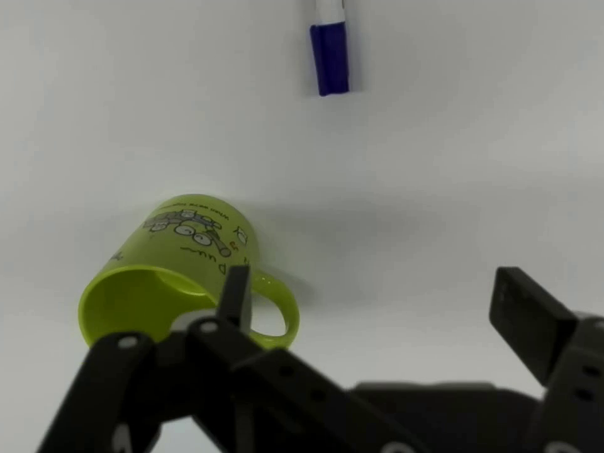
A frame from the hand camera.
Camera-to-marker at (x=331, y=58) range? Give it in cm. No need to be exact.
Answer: About 27 cm.
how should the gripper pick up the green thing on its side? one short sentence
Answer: Grip it gently by the handle or rim, since it may roll or chip.
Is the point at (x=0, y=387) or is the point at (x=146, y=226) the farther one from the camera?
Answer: The point at (x=0, y=387).
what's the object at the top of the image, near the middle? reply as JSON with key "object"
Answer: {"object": "marker with a dark blue cap"}
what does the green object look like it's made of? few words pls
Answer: glossy ceramic or hard plastic
